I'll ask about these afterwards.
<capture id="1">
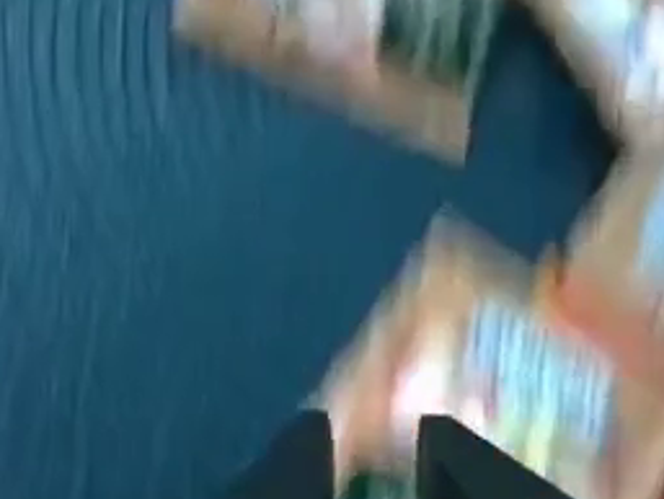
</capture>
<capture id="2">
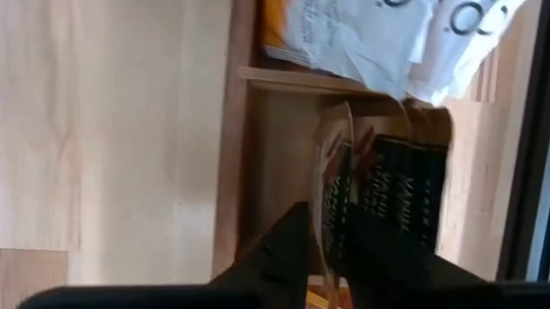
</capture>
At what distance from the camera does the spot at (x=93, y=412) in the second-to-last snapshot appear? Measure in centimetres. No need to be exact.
approximately 15cm
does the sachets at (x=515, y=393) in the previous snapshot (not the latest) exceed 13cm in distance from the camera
yep
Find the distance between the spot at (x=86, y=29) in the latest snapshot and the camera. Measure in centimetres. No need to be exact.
approximately 16cm
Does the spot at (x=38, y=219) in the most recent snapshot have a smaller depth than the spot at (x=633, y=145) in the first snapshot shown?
yep
